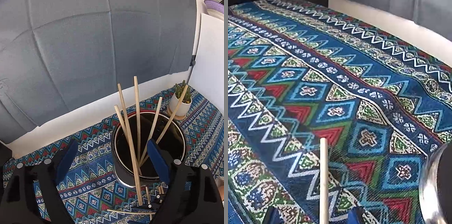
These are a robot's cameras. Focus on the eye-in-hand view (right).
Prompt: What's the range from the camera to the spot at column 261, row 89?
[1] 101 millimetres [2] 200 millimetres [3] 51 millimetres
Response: 2

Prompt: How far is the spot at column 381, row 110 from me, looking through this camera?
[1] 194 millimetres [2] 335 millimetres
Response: 1

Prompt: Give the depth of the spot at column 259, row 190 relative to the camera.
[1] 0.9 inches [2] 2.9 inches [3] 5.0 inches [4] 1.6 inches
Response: 3

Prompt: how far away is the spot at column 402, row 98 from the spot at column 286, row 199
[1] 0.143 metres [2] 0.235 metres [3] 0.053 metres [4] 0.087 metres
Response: 1

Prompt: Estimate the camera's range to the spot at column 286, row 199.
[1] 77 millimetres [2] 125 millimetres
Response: 2

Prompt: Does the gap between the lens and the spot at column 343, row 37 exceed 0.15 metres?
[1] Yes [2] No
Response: 1

